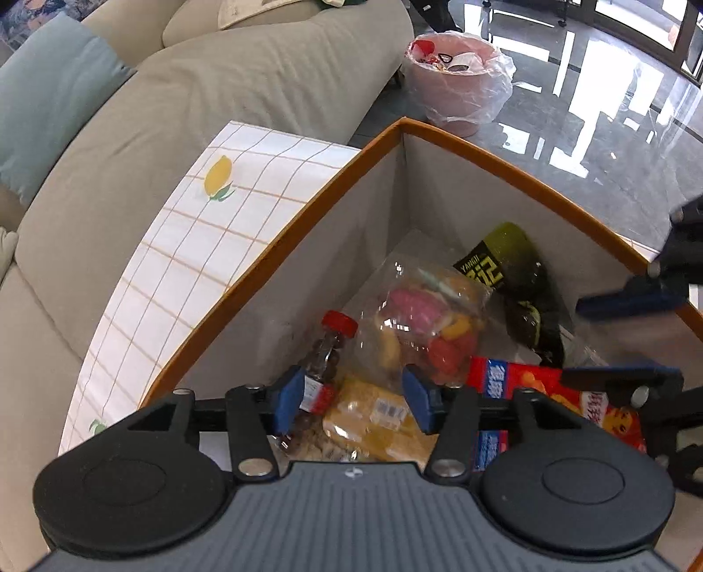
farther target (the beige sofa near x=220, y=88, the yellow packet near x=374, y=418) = The beige sofa
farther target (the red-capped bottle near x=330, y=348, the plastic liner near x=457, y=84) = The plastic liner
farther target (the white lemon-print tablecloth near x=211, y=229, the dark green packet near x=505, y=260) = The white lemon-print tablecloth
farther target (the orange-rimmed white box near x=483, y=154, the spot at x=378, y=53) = The spot at x=378, y=53
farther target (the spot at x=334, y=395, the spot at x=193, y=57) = The spot at x=193, y=57
